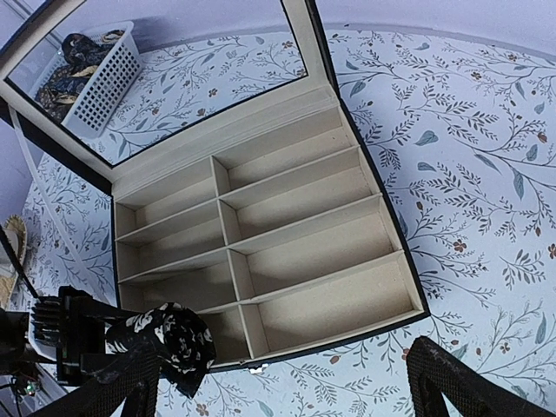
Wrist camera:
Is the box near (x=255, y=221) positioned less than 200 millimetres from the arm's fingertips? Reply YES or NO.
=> NO
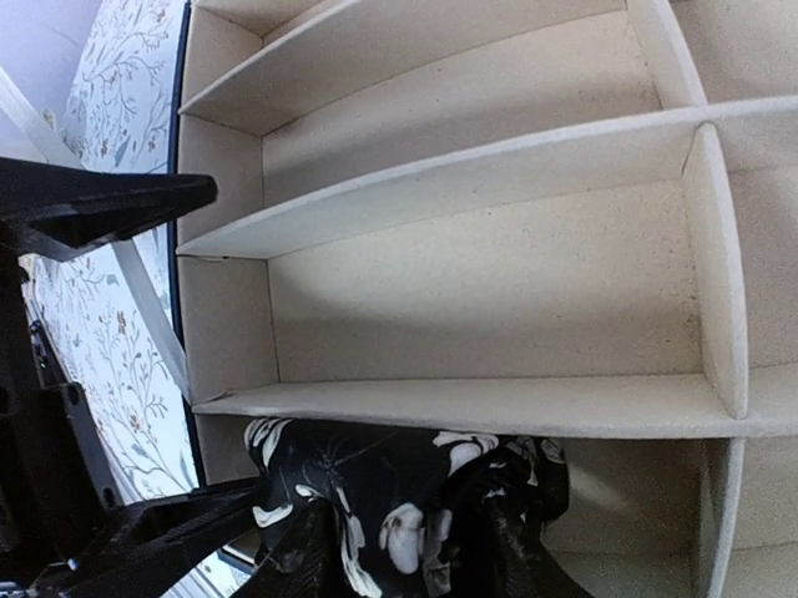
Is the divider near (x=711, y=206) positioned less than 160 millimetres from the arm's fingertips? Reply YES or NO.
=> YES
